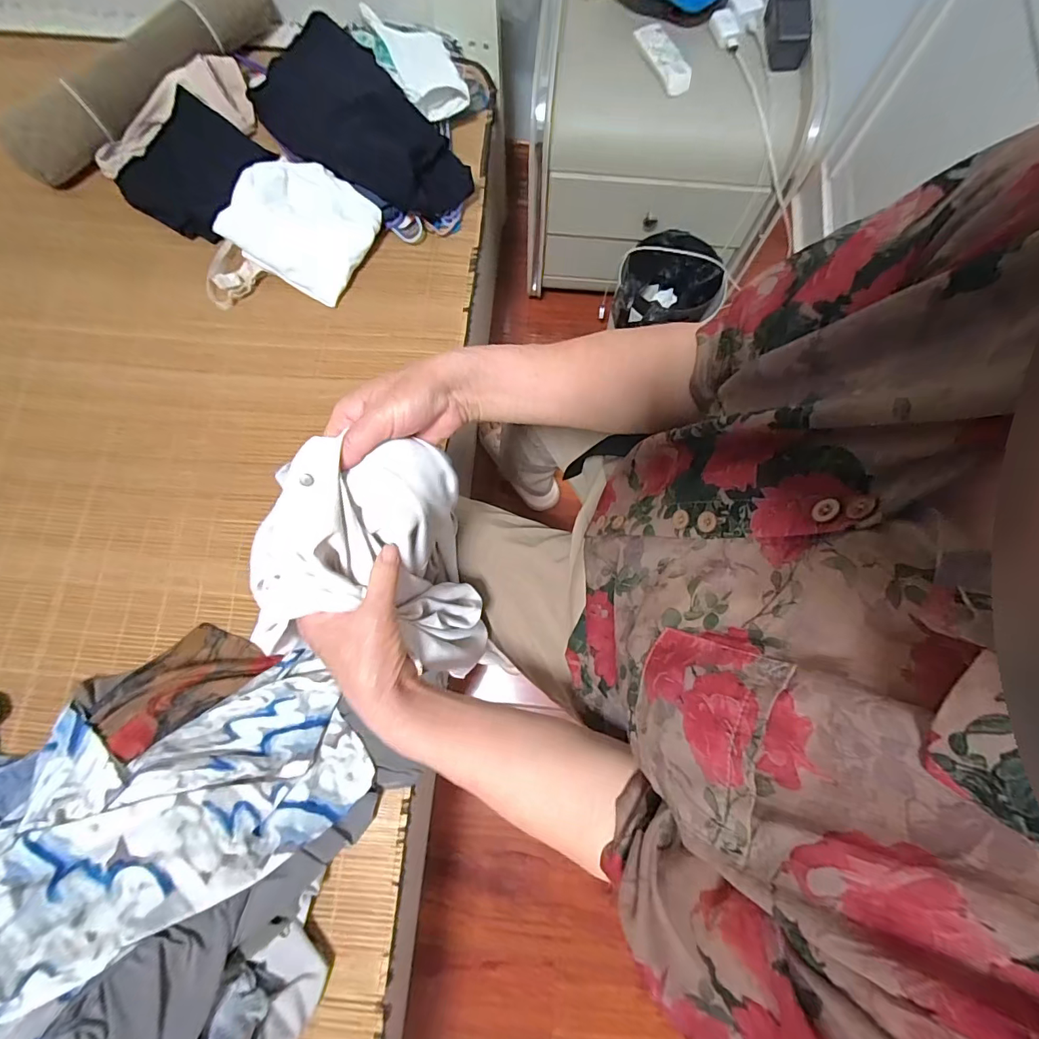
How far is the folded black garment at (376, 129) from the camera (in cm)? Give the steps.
Edges: (274, 58), (460, 207)
Physical span: about 37.7 cm
Span in pixels = sqrt((460 - 274)^2 + (207 - 58)^2) = 238 px
Focal length: about 460 px
Distance from the camera = focal length * physical span / span in pixels = 460 * 37.7 / 238 = 72.9 cm
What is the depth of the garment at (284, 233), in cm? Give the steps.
Edges: (213, 230), (380, 230)
Physical span: about 25.9 cm
Span in pixels = 380 - 213 = 167 px
Distance from the camera = focal length * physical span / span in pixels = 460 * 25.9 / 167 = 71.3 cm
